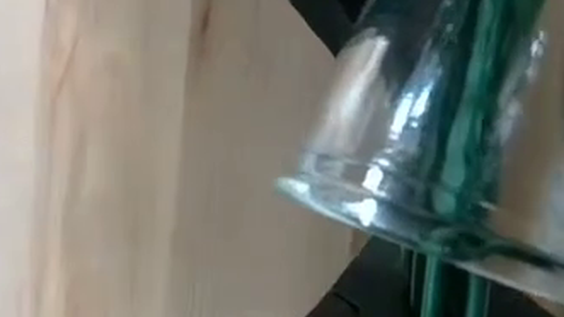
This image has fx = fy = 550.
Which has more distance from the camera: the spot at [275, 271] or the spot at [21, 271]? The spot at [21, 271]
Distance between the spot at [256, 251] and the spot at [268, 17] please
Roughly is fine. 5 cm
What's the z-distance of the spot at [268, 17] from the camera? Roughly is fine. 13 cm
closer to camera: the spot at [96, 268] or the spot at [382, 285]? The spot at [382, 285]
